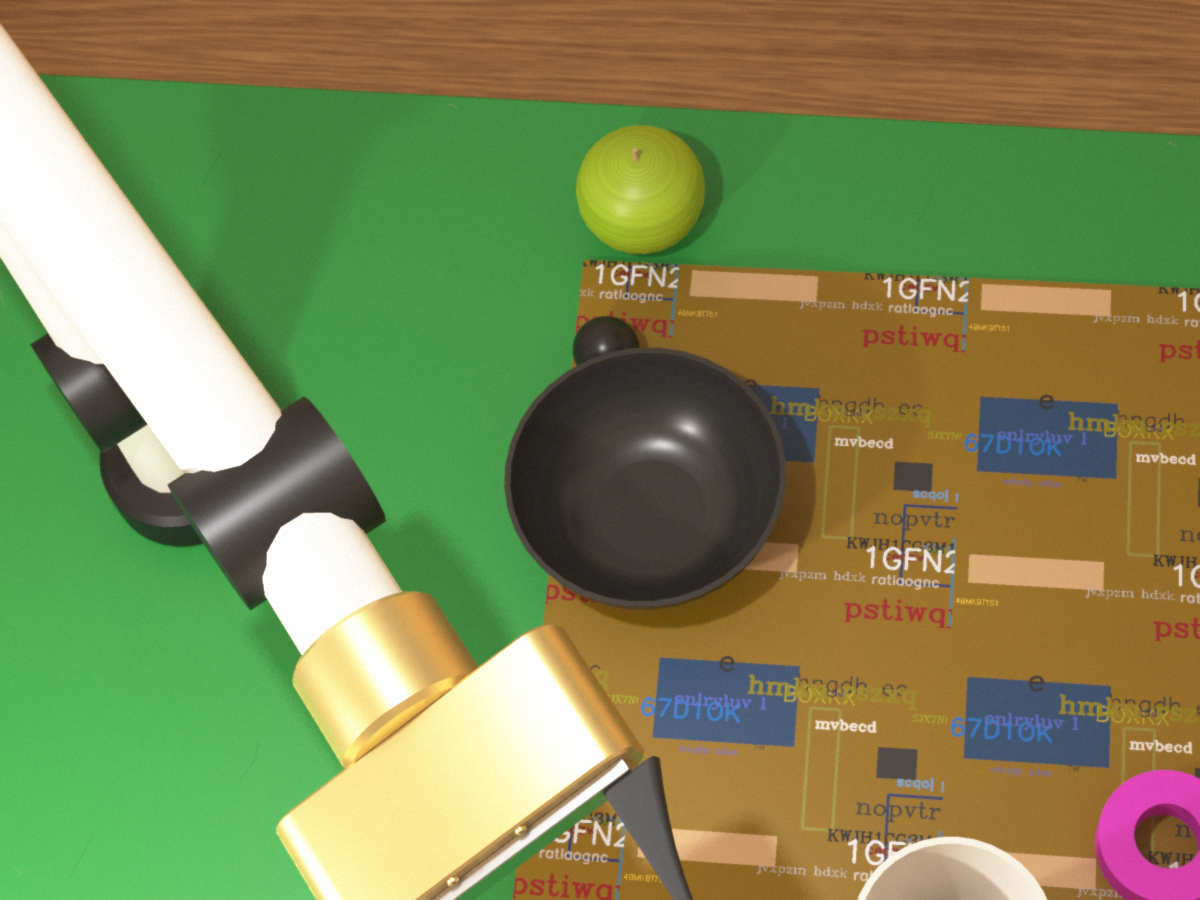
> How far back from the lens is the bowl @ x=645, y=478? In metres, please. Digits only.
1.44
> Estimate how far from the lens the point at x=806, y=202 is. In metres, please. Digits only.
1.51
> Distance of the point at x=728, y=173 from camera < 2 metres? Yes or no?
Yes
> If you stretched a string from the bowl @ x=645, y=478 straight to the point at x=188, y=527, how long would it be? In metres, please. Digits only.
0.24
